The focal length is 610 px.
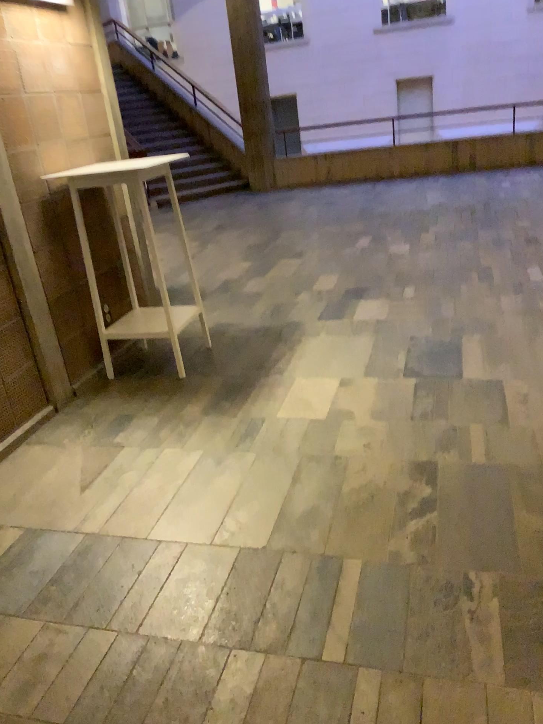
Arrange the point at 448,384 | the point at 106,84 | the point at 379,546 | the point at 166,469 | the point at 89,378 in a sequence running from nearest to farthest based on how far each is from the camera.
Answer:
the point at 379,546, the point at 166,469, the point at 448,384, the point at 89,378, the point at 106,84

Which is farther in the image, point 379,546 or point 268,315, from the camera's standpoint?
point 268,315

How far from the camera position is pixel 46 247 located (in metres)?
3.22

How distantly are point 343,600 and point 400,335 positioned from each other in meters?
2.16

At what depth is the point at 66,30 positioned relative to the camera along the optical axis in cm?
338

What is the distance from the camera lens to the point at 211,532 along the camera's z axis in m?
2.21

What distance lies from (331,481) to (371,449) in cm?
26

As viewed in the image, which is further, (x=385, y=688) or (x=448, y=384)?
(x=448, y=384)

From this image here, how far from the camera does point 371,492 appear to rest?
2301 millimetres

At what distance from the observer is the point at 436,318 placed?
3.89 metres

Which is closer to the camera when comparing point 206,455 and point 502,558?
point 502,558

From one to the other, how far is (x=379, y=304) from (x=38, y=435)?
2319 mm

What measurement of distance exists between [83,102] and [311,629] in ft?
10.4

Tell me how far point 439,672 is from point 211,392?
1.97 meters

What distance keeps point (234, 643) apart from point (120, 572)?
20.6 inches

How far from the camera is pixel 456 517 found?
6.90ft

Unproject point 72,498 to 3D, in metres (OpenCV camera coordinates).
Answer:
(-0.82, 0.56, 2.50)

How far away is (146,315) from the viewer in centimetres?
387

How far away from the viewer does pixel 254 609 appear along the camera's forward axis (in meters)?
1.83

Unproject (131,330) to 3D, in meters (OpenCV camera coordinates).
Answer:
(-0.86, -0.20, 3.75)

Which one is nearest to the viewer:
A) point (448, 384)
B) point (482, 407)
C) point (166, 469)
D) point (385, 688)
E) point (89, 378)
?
point (385, 688)

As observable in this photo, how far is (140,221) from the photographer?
340 centimetres

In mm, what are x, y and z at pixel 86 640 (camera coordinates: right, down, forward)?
(-550, 828, 1812)
